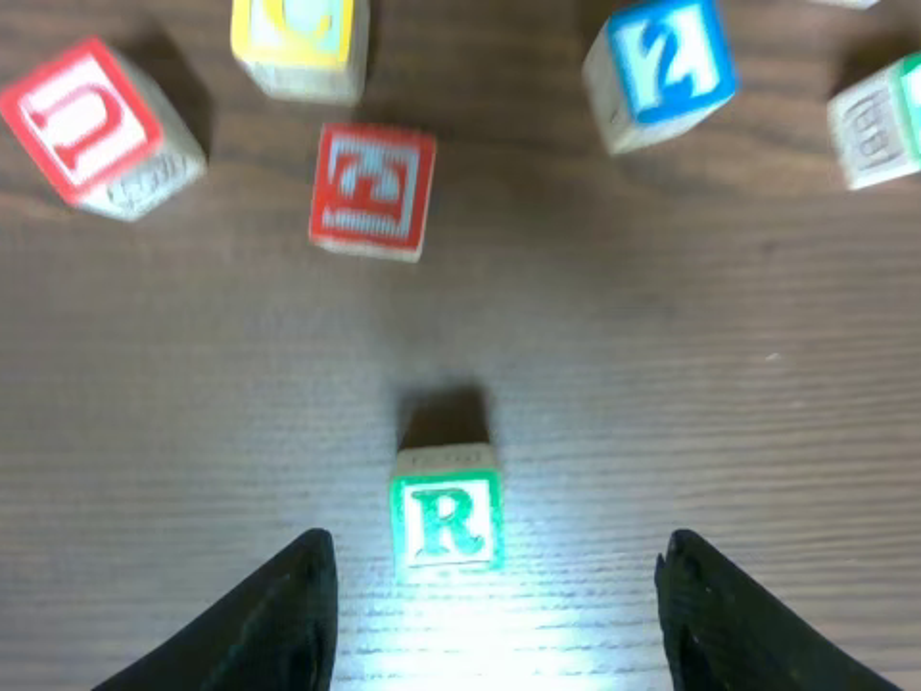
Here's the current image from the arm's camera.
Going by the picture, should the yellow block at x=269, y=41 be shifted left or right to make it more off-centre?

left

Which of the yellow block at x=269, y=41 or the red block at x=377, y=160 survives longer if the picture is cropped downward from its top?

the red block

